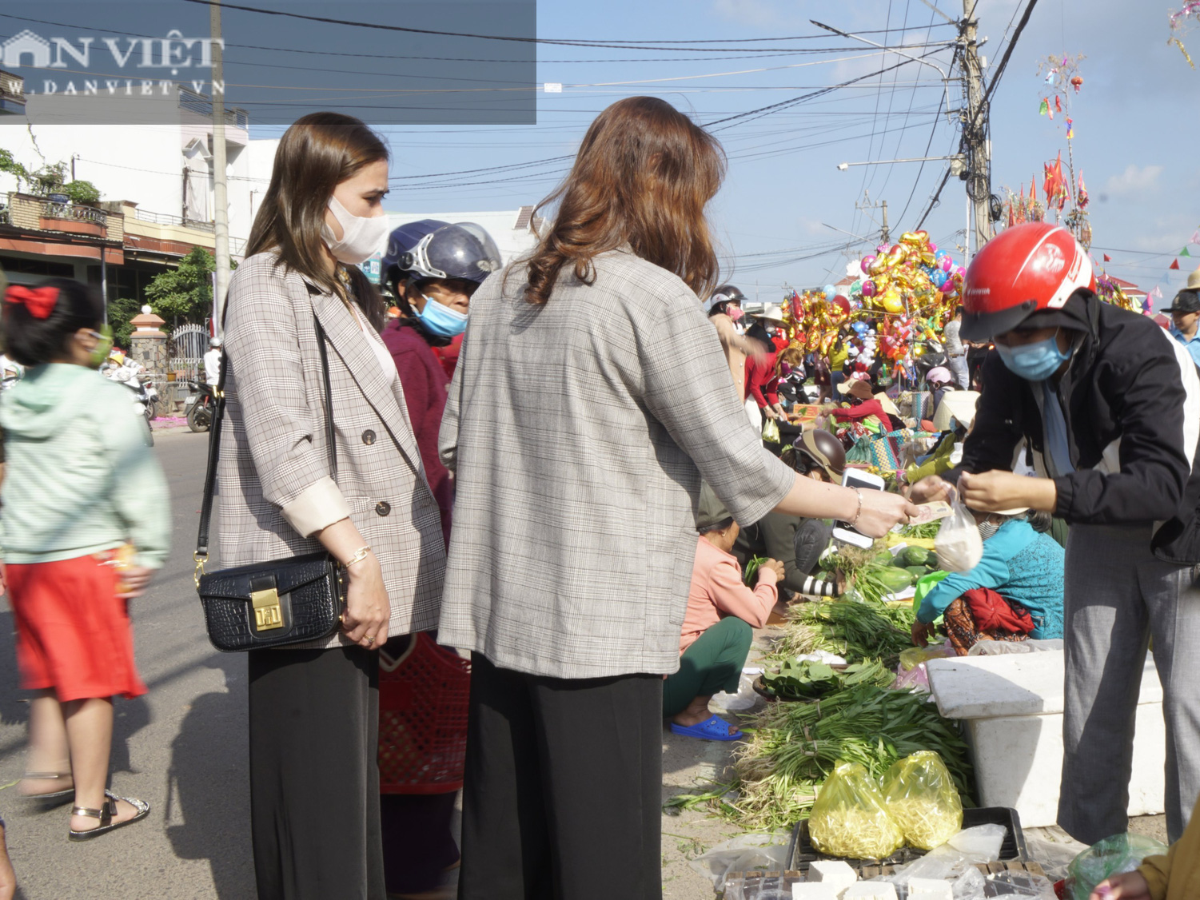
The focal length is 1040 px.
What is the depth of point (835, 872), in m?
2.779
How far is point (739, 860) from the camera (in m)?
3.404
